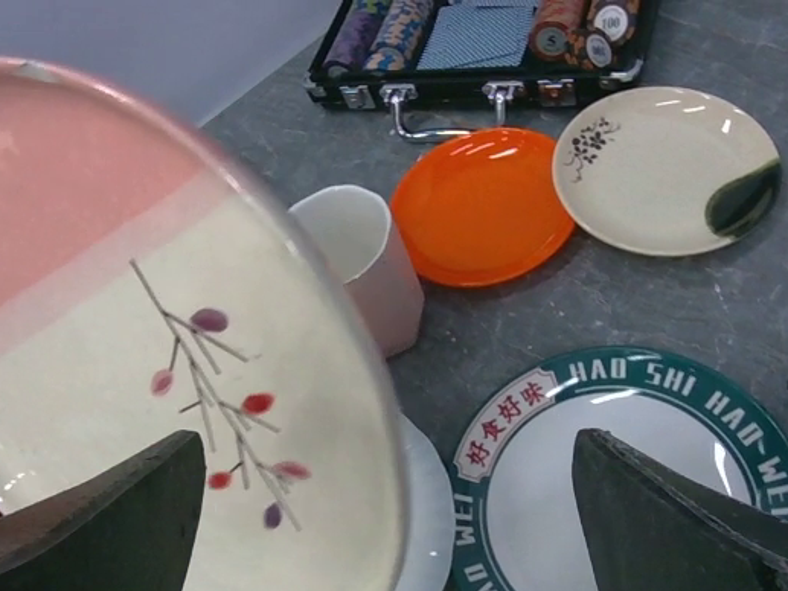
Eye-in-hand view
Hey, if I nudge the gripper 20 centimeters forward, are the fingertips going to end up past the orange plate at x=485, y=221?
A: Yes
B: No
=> B: No
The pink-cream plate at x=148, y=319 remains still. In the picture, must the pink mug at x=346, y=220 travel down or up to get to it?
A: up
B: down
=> B: down
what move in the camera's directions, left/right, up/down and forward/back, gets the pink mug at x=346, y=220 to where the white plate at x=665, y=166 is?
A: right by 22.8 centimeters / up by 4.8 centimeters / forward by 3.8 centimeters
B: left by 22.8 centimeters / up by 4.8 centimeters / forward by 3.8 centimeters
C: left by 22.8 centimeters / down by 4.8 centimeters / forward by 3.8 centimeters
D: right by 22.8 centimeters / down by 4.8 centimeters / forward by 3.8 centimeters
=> A: right by 22.8 centimeters / up by 4.8 centimeters / forward by 3.8 centimeters
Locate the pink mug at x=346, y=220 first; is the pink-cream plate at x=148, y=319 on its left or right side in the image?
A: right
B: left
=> B: left
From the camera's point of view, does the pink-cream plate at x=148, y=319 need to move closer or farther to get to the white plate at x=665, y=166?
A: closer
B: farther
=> B: farther
